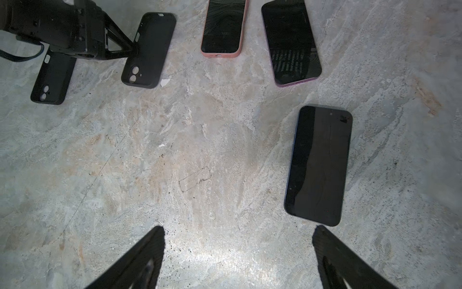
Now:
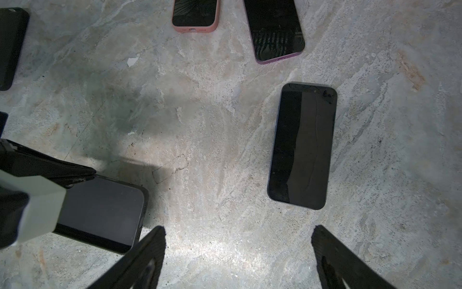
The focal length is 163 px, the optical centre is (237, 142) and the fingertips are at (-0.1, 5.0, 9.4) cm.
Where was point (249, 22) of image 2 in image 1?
[269, 48]
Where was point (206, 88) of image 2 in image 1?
[229, 107]
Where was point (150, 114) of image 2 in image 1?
[179, 130]
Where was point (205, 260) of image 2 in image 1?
[224, 267]
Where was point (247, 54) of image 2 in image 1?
[267, 78]
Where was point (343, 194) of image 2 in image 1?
[358, 213]
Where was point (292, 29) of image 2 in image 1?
[310, 56]
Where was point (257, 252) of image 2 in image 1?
[273, 263]
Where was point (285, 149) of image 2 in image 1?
[301, 166]
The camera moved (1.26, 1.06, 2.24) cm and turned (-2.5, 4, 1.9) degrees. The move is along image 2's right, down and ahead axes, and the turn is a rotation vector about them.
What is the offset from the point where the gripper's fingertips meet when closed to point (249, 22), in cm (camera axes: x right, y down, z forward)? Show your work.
Match in image 1: (269, 48)
Lens distortion: small, but non-square pixels can throw off triangulation
Depth ≈ 24.3 cm
Right of the camera ≈ 1.8 cm
Down from the camera ≈ -16.8 cm
Offset = (right, down, depth) − fingertips = (1.8, -16.8, 24.3) − (-0.1, 5.0, 9.4) = (1.9, -21.8, 14.9) cm
If I closed now, would that point be between the fingertips? no
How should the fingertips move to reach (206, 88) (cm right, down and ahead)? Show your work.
Match in image 1: (229, 107)
Lens distortion: small, but non-square pixels can throw off triangulation
Depth ≈ 24.3 cm
Right of the camera ≈ -4.5 cm
Down from the camera ≈ -7.6 cm
Offset = (right, down, depth) − fingertips = (-4.5, -7.6, 24.3) − (-0.1, 5.0, 9.4) = (-4.4, -12.6, 14.9) cm
If I closed now, would that point be between the fingertips? no
